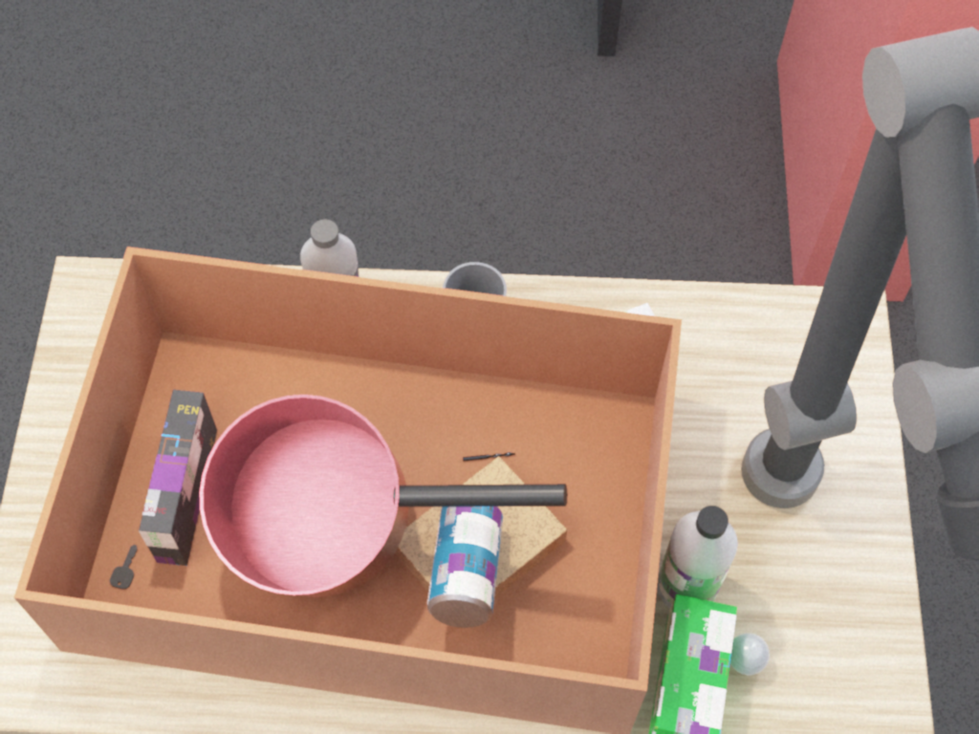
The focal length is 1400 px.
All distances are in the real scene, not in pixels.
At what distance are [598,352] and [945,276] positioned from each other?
574mm

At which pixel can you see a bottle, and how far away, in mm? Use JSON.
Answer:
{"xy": [697, 556], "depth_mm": 1372}

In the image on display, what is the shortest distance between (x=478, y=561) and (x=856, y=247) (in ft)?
1.615

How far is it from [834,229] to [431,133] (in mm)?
848

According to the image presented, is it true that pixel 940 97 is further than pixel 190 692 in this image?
No

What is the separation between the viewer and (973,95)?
1.006 metres

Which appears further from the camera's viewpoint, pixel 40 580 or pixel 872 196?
pixel 40 580

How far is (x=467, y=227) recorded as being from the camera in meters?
2.721

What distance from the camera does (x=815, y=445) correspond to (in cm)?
145.9

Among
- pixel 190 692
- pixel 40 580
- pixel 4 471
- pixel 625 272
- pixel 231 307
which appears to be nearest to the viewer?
pixel 40 580

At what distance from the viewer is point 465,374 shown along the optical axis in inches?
64.10

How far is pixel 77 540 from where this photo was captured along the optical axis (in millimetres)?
1452

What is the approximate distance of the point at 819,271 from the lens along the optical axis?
2.568m

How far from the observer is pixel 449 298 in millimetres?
1488

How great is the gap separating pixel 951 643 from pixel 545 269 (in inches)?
38.94

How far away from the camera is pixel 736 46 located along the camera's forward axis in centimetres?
294.7

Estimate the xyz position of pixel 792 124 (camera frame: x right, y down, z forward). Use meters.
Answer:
(0.593, -0.475, 2.739)

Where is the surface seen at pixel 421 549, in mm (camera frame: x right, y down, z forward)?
(-73, 194, 1488)

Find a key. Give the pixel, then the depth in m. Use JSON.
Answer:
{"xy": [124, 572], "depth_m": 1.506}
